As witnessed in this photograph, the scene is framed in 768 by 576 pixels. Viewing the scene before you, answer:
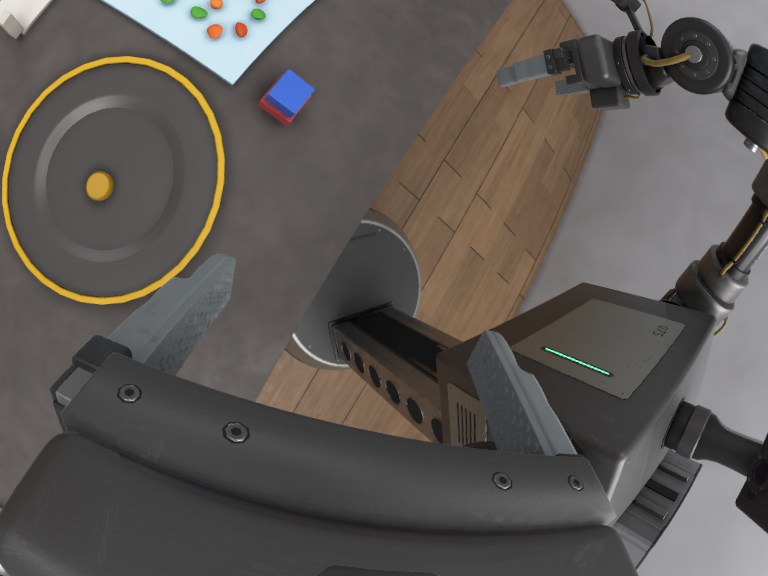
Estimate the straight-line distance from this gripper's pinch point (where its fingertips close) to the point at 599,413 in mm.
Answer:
268

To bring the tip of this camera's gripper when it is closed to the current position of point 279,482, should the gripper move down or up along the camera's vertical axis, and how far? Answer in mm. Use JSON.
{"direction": "down", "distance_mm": 18}

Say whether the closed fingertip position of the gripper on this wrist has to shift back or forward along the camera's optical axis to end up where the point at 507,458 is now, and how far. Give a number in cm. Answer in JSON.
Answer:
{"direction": "back", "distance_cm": 8.4}

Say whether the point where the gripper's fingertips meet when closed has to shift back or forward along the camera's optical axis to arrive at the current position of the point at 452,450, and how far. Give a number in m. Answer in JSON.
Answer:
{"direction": "back", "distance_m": 0.086}

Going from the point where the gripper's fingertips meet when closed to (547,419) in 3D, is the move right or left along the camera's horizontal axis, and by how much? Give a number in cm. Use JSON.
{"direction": "right", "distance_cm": 6.5}

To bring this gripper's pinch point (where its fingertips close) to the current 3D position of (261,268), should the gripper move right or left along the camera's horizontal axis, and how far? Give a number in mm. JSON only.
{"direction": "left", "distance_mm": 157}

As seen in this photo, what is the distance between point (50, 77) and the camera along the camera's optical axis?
0.867 feet

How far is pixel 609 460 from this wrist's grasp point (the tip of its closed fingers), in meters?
0.252

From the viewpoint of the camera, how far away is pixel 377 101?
0.503 m

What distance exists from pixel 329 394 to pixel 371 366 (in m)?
0.638

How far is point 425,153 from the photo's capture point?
1422mm

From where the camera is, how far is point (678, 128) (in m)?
1.501

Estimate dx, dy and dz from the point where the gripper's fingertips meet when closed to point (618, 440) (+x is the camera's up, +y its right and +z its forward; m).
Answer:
(-0.118, 0.209, 0.089)

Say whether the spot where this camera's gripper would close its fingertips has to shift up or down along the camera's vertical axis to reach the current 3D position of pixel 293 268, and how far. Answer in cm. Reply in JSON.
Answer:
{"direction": "up", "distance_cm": 3.9}

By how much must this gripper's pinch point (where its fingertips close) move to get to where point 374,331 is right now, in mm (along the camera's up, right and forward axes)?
(-110, -16, 849)

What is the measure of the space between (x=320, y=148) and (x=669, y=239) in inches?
67.98

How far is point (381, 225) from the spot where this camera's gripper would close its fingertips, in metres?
0.979

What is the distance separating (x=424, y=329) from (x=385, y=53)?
2.261 feet

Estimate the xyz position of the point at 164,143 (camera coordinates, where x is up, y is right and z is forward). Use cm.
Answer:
(18.2, -27.6, 37.0)

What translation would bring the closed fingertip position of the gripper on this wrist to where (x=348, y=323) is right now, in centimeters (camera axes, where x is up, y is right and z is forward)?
(-9.6, -9.7, 93.1)
